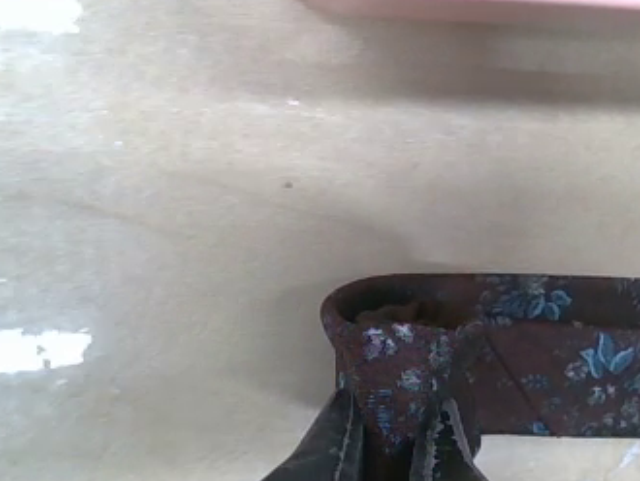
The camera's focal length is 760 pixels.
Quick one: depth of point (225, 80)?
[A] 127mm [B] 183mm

[B]

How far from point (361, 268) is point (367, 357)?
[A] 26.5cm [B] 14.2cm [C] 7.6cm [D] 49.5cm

[C]

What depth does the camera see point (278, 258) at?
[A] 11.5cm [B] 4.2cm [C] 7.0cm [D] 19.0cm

[D]

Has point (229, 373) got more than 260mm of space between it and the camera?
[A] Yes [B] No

[B]

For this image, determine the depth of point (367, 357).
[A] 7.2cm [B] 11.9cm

[B]

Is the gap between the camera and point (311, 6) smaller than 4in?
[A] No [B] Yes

[A]

